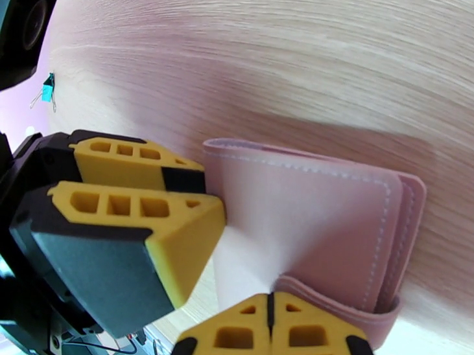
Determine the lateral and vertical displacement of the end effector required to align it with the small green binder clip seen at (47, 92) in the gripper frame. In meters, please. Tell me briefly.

Go 0.35 metres to the left and 0.05 metres up.

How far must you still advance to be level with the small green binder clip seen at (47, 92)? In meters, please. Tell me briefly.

0.26 metres more.

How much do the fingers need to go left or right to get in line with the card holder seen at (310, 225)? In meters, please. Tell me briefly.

My estimate is 0.01 metres to the right.

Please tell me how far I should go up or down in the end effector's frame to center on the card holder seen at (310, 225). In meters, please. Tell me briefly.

Jog 0.03 metres up.

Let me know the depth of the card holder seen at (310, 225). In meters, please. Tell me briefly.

0.08 metres or so.

